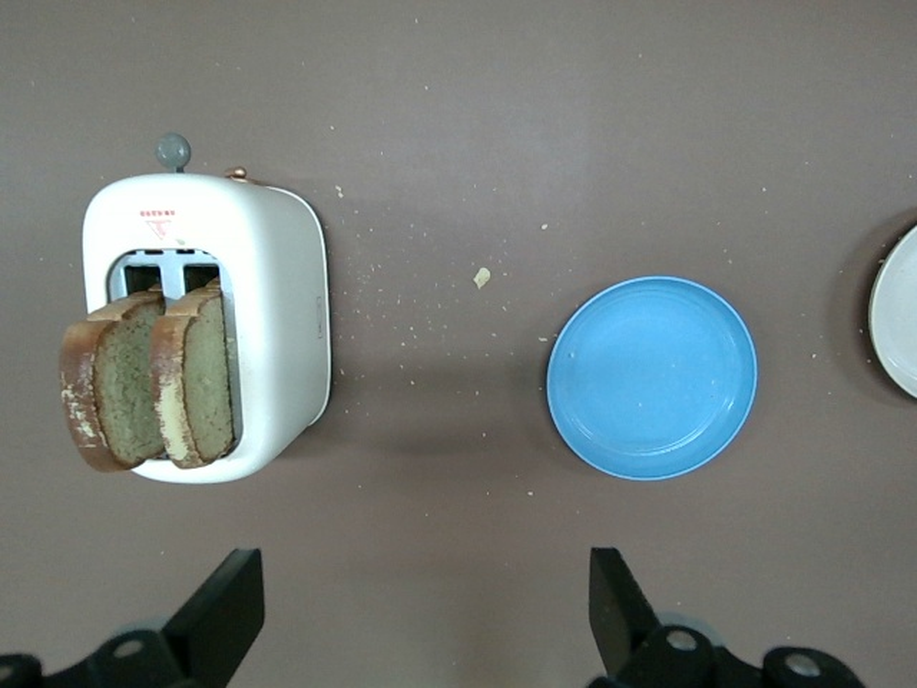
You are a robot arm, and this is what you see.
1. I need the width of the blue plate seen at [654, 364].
19.5 centimeters wide.
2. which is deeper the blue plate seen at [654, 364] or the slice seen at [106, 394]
Farther: the blue plate
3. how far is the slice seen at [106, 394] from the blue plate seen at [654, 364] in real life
Roughly 44.9 centimeters in a straight line.
